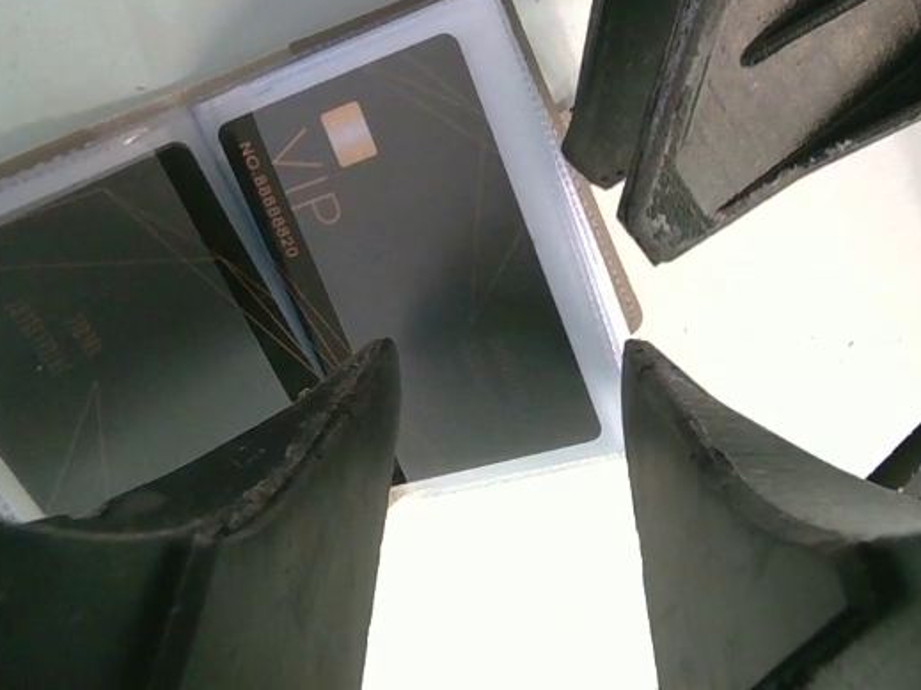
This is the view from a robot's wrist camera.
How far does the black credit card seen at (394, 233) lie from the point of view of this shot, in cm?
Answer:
Roughly 14.8 centimetres
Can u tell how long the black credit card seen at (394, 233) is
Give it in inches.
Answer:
Roughly 3.3 inches
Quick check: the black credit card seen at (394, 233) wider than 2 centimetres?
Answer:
Yep
